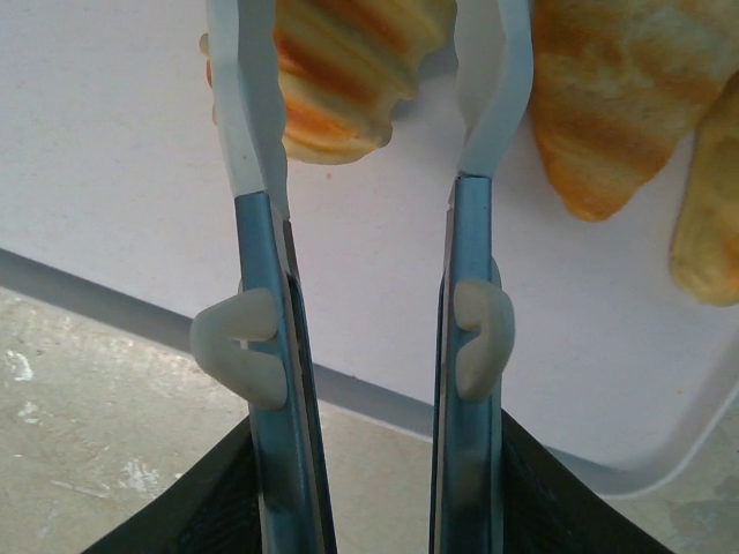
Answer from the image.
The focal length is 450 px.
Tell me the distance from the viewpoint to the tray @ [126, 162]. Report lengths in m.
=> That's 0.168 metres.
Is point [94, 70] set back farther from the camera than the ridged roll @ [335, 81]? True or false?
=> true
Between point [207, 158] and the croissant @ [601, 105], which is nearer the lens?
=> Looks like the croissant @ [601, 105].
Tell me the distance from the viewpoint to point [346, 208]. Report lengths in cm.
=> Close to 17.7 centimetres.
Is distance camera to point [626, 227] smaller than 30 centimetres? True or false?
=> true
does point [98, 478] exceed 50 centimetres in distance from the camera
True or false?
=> false
